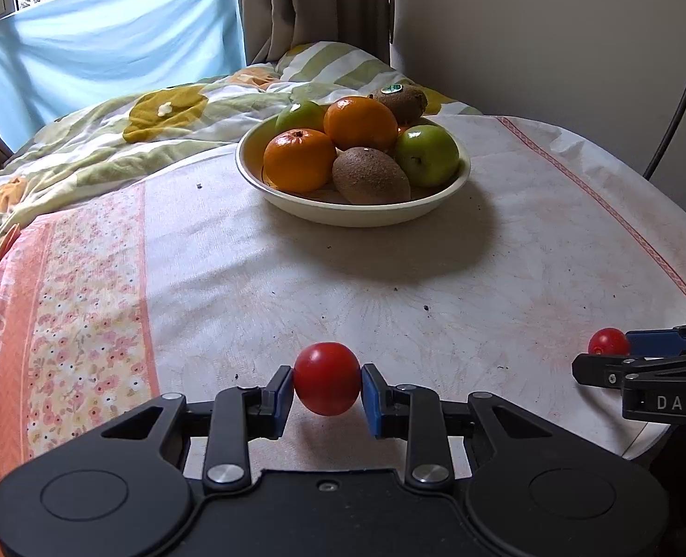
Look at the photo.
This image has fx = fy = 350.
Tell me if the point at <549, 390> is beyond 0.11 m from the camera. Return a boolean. True
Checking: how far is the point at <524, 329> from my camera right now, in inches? Roughly 8.0 in.
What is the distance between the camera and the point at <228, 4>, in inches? Roughly 40.8 in.
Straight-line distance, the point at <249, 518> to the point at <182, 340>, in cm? Roughly 16.6 cm.
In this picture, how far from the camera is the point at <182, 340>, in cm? Roughly 19.2 cm.
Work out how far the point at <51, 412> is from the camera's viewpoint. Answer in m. Roughly 0.149 m.
